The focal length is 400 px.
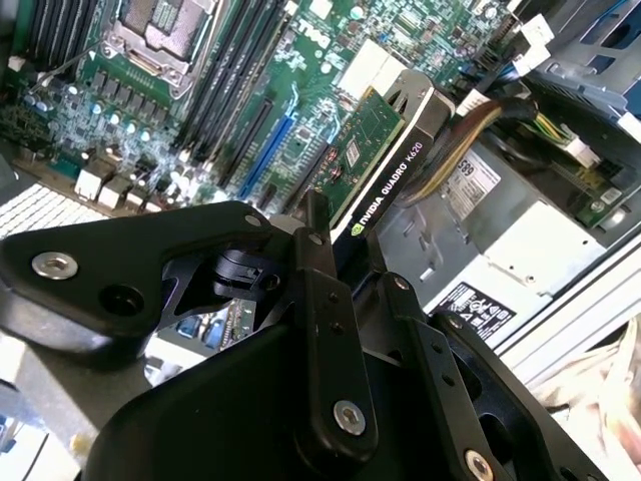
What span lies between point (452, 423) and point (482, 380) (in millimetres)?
37

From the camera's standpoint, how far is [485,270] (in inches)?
9.55

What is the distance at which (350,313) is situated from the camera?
0.296 ft

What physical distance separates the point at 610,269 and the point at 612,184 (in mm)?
55

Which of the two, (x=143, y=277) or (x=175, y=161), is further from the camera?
(x=175, y=161)

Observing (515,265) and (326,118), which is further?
(326,118)

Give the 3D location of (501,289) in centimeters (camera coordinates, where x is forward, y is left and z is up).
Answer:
(25.0, -11.5, -3.1)

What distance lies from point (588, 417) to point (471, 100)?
3.170 feet

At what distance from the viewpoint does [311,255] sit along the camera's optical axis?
0.109 meters

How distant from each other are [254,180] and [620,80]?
26.9cm

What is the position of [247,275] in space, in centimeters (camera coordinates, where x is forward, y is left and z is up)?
(10.7, 1.9, -0.9)

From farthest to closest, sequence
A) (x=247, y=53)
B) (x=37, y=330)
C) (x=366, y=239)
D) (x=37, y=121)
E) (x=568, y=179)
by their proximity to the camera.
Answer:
1. (x=37, y=121)
2. (x=247, y=53)
3. (x=568, y=179)
4. (x=366, y=239)
5. (x=37, y=330)

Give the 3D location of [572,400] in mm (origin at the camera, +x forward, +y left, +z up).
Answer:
(908, -586, -372)

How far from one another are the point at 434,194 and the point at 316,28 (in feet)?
0.514

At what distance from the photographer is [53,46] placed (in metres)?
0.304

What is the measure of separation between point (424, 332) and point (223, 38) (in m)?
0.286

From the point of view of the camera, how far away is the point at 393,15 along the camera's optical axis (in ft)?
0.974

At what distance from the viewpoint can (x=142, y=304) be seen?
2.66 inches

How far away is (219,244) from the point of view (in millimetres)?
95

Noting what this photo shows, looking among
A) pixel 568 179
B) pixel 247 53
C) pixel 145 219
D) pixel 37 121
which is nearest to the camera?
pixel 145 219

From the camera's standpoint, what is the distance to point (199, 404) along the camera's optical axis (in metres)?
0.061

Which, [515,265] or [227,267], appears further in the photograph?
[515,265]

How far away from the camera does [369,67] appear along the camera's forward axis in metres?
0.312
